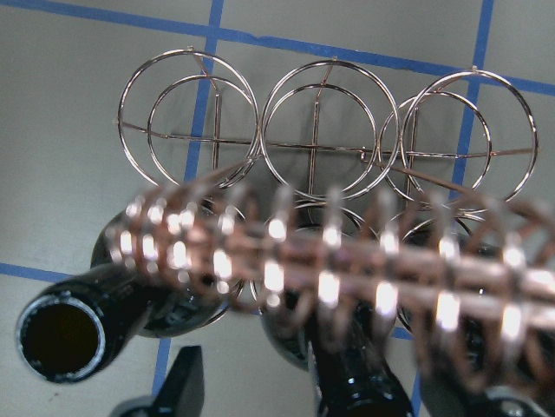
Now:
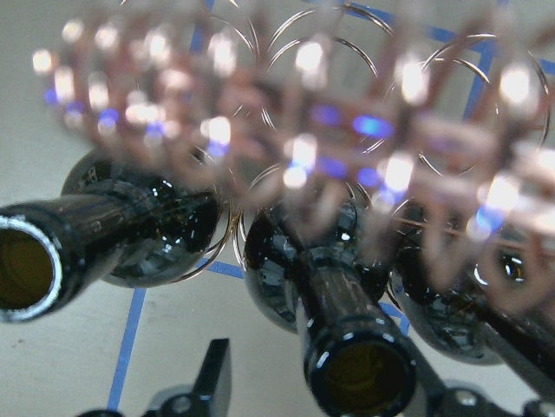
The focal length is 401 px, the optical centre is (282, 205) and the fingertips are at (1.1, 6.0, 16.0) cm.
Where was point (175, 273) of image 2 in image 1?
[199, 320]
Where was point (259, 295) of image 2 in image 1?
[276, 339]
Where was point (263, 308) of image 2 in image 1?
[279, 349]
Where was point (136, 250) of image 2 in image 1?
[163, 305]
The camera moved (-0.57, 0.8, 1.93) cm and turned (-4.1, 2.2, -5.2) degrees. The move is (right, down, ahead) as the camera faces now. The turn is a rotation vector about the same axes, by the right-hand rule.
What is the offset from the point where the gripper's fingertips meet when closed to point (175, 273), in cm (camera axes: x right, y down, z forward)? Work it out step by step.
Match in image 1: (199, 320)
Lens distortion: small
With the camera's turn undone = (199, 320) rotated by (4.1, -2.2, 5.2) degrees = (176, 282)
Shift in y = 282 - 273 = 9 px, too small to triangulate
Estimated depth ≈ 19.1 cm
Right of the camera = (x - centre x) × depth / focal length = (175 - 282) × 19.1 / 401 = -5.1 cm
Down from the camera = (y - centre y) × depth / focal length = (273 - 205) × 19.1 / 401 = 3.2 cm
From the fingertips = (right, down, depth) - fingertips = (-5.1, 3.2, 19.1) - (1.1, 6.0, 16.0) = (-6.2, -2.8, 3.1) cm
If I closed now, would that point be between the fingertips? no
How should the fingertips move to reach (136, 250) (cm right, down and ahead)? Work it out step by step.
Match in image 1: (163, 305)
Lens distortion: small
With the camera's turn undone = (163, 305) rotated by (4.1, -2.2, 5.2) degrees = (141, 264)
Shift in y = 264 - 250 = 14 px
Pixels from centre = 264 - 205 = 59 px
Depth = (focal length × move down - pixels from centre × move ahead) / shift = (401 × 0.8 - 59 × 1.93) / 14 = (320.8 - 113.87) / 14 = 206.93 / 14 = 14.8 cm
Right of the camera = (x - centre x) × depth / focal length = (136 - 282) × 14.8 / 401 = -5.4 cm
Down from the camera = (y - centre y) × depth / focal length = (250 - 205) × 14.8 / 401 = 1.7 cm
From the fingertips = (right, down, depth) - fingertips = (-5.4, 1.7, 14.8) - (1.1, 6.0, 16.0) = (-6.5, -4.3, -1.2) cm
If I closed now, would that point be between the fingertips? no
